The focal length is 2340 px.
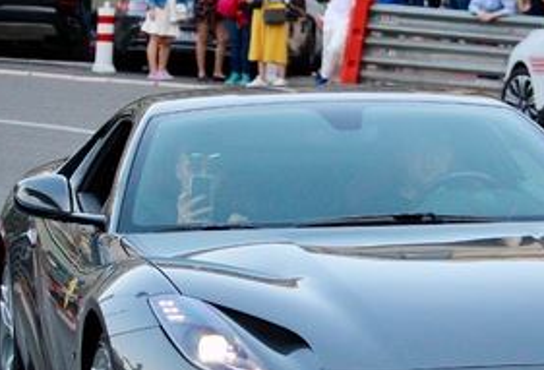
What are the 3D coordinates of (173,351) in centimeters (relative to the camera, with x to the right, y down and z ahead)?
(-24, 41, 579)

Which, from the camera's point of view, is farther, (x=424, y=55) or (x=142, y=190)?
(x=424, y=55)

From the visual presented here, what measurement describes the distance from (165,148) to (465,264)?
132 cm

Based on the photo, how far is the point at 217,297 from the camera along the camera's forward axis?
594cm

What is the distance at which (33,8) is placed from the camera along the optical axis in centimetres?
3186

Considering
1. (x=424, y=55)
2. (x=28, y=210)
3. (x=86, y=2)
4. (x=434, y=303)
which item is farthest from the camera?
(x=86, y=2)

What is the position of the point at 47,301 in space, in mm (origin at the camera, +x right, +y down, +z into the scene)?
(-693, 359, 7237)

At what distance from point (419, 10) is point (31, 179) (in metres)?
20.4

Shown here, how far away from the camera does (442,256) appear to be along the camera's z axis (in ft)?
21.0

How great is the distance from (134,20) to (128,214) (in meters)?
23.7

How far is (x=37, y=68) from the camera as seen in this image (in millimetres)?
30322

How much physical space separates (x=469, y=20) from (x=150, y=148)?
786 inches

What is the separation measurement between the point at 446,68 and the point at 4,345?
62.5ft

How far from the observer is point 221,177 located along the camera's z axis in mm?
7093

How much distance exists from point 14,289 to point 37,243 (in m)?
0.50

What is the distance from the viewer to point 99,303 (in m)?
6.24

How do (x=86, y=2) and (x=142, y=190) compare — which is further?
(x=86, y=2)

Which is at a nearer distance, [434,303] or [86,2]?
[434,303]

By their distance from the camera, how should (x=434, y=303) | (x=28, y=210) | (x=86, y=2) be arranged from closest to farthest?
(x=434, y=303) → (x=28, y=210) → (x=86, y=2)

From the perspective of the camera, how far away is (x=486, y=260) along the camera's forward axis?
6343 mm

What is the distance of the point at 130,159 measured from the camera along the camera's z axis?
7.23m

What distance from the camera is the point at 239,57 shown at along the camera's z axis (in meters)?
29.1

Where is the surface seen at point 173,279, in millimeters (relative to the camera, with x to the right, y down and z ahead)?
(-257, 247, 6103)
